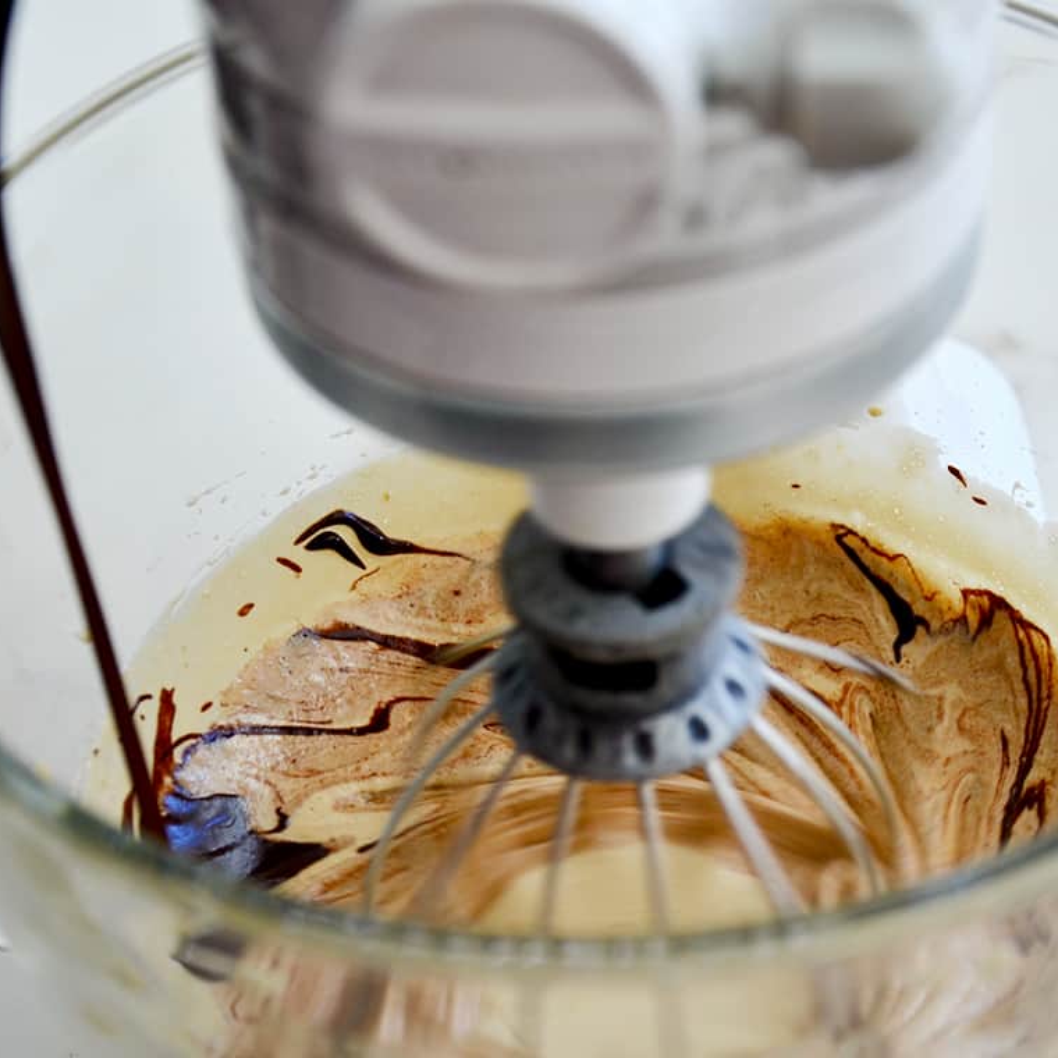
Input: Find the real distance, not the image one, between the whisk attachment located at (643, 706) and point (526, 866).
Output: 13.1 centimetres
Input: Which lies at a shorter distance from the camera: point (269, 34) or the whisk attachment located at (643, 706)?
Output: Point (269, 34)
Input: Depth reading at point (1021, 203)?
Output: 64.9 centimetres
